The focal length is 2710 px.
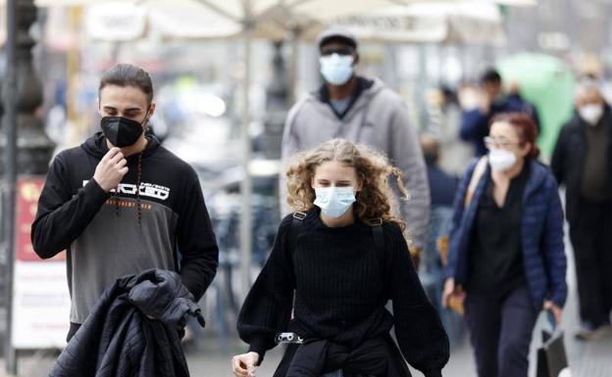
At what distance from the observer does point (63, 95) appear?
70325 mm

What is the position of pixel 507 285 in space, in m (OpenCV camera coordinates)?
(1.01, 0.49, 13.62)

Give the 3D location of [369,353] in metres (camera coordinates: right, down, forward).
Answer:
(0.21, 0.55, 9.05)

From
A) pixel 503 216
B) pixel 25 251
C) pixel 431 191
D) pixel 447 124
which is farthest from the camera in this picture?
pixel 447 124

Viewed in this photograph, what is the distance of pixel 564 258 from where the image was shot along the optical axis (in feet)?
44.5

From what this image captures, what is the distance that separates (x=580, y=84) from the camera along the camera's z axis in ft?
72.5

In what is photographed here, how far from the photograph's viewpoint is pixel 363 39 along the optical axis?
30404 millimetres

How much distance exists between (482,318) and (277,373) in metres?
4.58

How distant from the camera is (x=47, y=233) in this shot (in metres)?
9.10

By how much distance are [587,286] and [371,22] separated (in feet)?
27.7

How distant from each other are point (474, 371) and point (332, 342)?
876 centimetres

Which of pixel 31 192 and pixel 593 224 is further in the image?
pixel 593 224

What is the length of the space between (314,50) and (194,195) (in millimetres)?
33744

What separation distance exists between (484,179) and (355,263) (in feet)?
15.9

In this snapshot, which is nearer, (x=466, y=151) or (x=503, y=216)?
(x=503, y=216)

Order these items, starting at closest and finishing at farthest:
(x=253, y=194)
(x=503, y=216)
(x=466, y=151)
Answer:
(x=503, y=216)
(x=253, y=194)
(x=466, y=151)

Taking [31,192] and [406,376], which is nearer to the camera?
[406,376]

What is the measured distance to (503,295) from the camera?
1363 centimetres

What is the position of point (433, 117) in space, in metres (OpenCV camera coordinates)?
(2.58, -1.43, 55.11)

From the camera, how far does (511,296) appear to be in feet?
44.6

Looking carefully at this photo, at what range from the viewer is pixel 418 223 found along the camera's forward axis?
14.1m

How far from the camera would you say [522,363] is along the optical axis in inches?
526

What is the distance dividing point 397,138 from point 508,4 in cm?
1057
